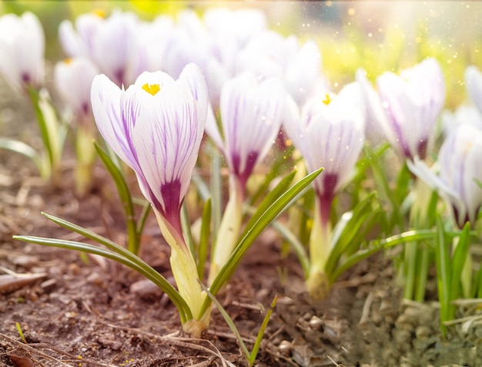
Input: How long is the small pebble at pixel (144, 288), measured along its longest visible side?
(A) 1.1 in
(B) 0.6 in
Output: (B)
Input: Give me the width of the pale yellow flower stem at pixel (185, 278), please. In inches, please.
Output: 0.4 in
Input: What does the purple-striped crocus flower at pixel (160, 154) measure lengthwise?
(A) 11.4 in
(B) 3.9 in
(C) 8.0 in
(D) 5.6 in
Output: (B)
